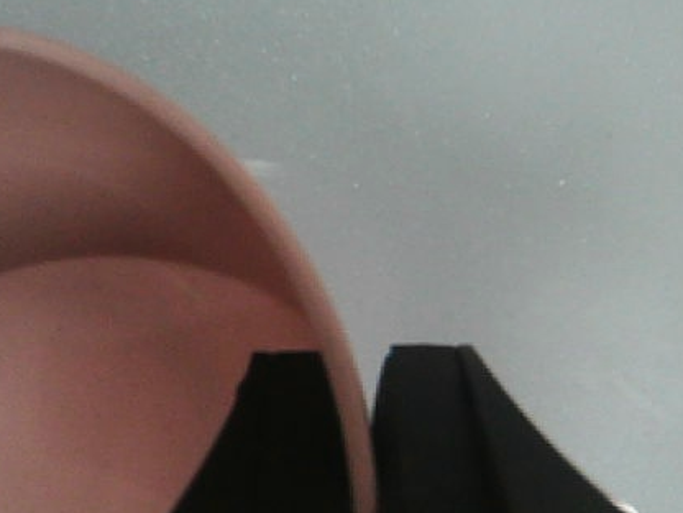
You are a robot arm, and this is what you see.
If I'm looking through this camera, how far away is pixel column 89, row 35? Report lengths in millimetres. It's roughly 220 millimetres from the lens.
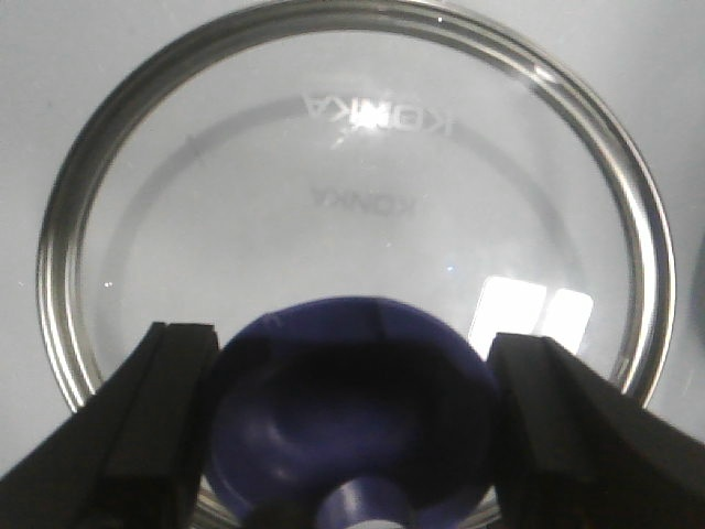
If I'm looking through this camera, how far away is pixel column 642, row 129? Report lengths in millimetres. It's roughly 168 millimetres from the lens.
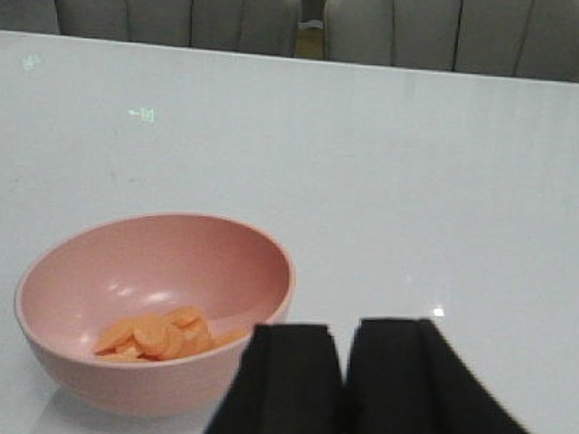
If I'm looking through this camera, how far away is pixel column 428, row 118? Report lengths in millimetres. It's roughly 731 millimetres from the lens.
